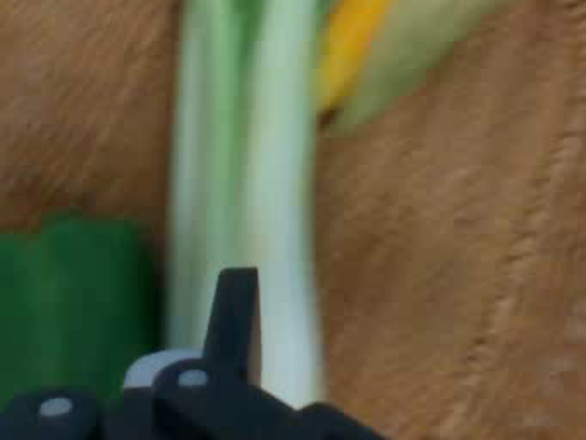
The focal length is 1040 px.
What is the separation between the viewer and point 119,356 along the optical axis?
13.41 inches

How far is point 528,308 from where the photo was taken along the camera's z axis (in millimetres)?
384

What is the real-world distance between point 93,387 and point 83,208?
0.094 m

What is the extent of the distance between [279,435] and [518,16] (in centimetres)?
31.7

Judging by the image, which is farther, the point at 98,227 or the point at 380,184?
the point at 380,184

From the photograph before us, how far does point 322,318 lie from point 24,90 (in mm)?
142

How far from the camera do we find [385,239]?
39.6 centimetres

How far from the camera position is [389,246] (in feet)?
1.297

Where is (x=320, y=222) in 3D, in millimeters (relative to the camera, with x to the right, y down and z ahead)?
(11, 1, 399)

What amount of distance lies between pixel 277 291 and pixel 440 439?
8.5 centimetres

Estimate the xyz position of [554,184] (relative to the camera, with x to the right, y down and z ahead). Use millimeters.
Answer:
(99, -13, 392)

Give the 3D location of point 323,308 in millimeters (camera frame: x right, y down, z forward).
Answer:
(12, 34, 394)

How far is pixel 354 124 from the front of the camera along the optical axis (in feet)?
1.292

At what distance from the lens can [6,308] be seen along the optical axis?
336 mm

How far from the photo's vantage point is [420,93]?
1.322 ft

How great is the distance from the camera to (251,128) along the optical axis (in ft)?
1.205

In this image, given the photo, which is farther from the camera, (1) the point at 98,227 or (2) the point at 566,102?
(2) the point at 566,102

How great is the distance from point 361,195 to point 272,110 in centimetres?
5.5

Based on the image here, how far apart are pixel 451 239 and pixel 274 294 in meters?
0.078

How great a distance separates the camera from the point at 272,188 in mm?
363
